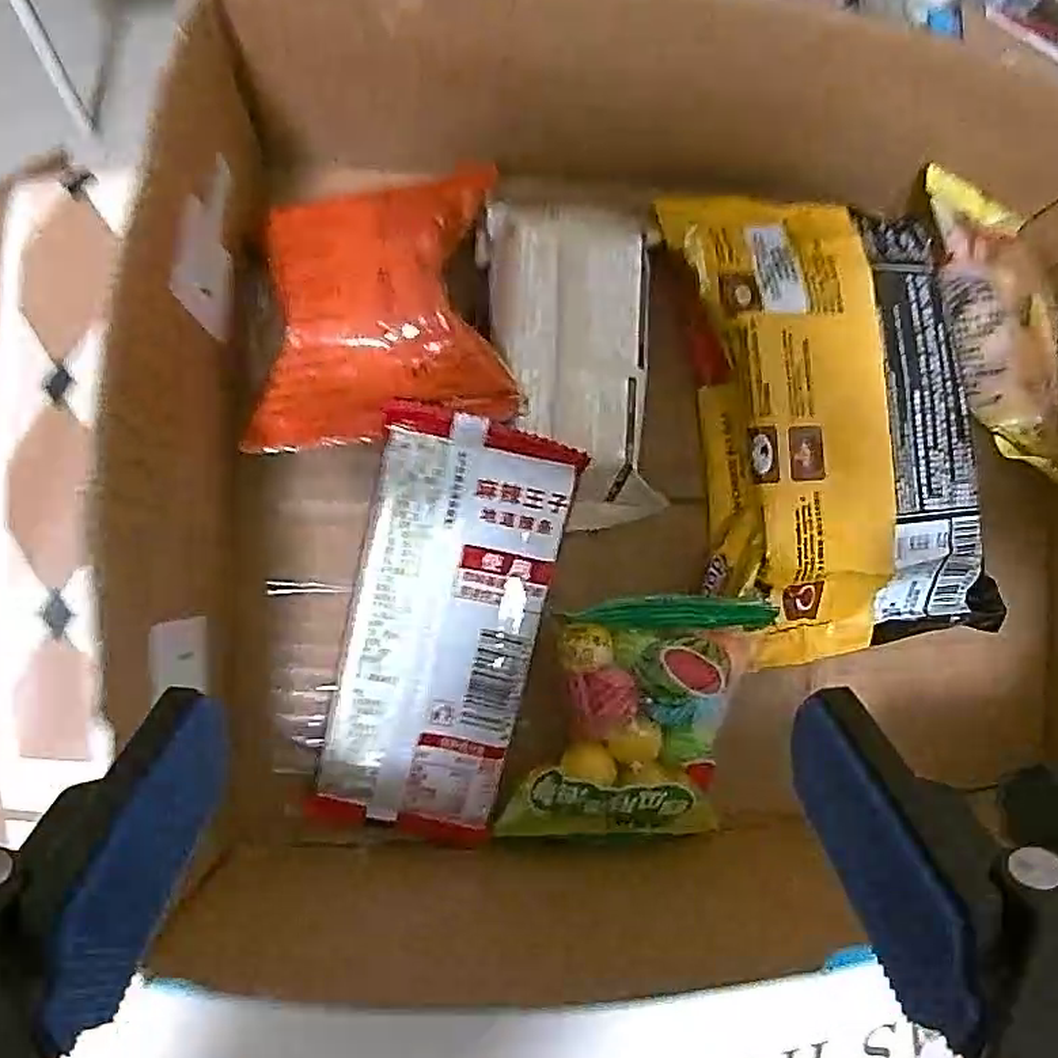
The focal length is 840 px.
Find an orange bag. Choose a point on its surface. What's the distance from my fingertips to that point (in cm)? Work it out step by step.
Where the fingertips would meet: at (504, 683), depth ~ 13.1 cm
Orange bag: at (359, 264), depth ~ 22.9 cm
Ahead = object depth - fingertip depth = 22.9 - 13.1 = 9.8 cm
Right of the fingertips ~ -4.1 cm
Down from the fingertips ~ -9.2 cm
Total distance = sqrt(ahead**2 + right**2 + down**2) = sqrt(9.8**2 + (-4.1)**2 + (-9.2)**2) = 14.1 cm
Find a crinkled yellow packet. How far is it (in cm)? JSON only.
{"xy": [1000, 300], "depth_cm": 25.5}
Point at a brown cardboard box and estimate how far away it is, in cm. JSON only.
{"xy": [600, 86], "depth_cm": 23.1}
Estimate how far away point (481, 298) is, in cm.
25.8
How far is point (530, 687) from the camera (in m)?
0.257
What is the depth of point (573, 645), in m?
0.235
